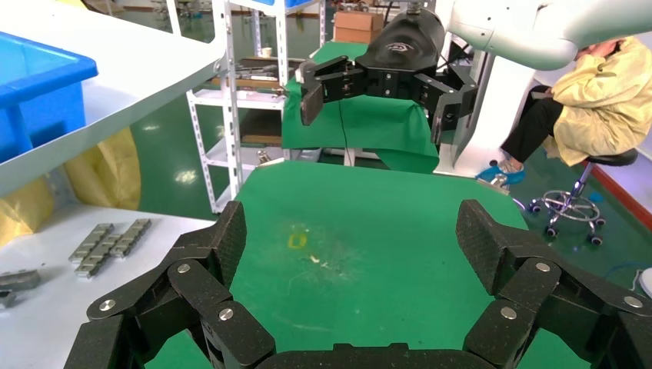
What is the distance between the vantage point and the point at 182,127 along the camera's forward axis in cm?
278.8

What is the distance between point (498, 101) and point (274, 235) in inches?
63.70

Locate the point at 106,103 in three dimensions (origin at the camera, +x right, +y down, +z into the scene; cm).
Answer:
(-25.1, -9.7, 37.8)

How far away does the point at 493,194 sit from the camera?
75.2cm

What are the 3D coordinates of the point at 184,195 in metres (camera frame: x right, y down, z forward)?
(-0.870, 0.043, 2.035)

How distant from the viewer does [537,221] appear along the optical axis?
2053mm

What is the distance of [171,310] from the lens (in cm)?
10.1

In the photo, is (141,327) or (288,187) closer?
(141,327)

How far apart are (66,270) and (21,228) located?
0.633 ft

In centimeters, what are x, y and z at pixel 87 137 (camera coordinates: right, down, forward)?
(-22.5, -4.8, 31.1)

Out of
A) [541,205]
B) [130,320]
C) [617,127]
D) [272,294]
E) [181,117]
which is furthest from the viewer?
[181,117]

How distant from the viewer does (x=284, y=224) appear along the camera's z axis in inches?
24.87

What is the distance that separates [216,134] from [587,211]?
8.770 ft

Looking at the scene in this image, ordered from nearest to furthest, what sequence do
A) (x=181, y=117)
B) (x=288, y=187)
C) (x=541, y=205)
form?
(x=288, y=187) → (x=541, y=205) → (x=181, y=117)

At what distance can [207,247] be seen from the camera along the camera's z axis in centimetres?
12.0

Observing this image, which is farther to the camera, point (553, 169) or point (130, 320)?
point (553, 169)

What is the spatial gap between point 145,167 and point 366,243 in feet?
6.99

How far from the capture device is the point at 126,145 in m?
0.81

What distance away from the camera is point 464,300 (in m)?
0.51

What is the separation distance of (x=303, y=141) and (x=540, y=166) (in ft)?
7.20

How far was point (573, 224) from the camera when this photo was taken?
2022mm

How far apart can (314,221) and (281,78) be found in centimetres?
100.3

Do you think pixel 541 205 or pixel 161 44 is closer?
pixel 161 44
